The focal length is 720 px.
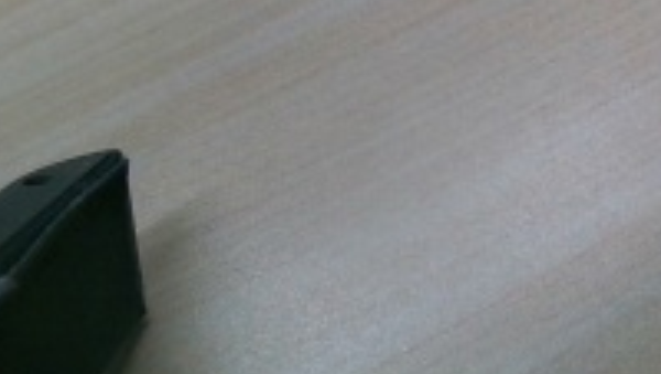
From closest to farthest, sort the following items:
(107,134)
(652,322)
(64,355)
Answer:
(64,355)
(652,322)
(107,134)

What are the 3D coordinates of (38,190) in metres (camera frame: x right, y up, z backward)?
(-0.031, 0.000, -0.081)

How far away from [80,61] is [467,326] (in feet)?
0.266

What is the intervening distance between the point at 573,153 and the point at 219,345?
0.063 meters

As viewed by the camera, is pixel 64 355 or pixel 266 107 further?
pixel 266 107

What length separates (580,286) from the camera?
10.8 centimetres

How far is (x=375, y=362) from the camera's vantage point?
10.8cm

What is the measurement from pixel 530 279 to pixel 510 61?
0.038 meters

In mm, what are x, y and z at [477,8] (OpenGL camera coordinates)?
(27, 32, -125)

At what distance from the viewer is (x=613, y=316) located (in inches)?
4.15

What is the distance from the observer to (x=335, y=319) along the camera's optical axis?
11.1 cm

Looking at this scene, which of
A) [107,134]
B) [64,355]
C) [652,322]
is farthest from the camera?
[107,134]

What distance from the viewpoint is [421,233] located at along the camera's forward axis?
0.372 ft

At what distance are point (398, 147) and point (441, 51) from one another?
0.064ft

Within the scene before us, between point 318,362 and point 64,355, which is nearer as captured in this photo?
point 64,355

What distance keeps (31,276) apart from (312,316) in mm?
48

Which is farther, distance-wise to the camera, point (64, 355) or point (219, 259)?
point (219, 259)

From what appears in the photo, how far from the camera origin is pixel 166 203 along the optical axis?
0.121 meters

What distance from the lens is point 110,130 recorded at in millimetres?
126

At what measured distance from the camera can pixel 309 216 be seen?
11.7cm

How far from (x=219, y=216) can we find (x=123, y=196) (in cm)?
3.0

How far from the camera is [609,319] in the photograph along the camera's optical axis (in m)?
0.105

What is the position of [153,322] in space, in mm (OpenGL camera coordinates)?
(-26, -20, -115)
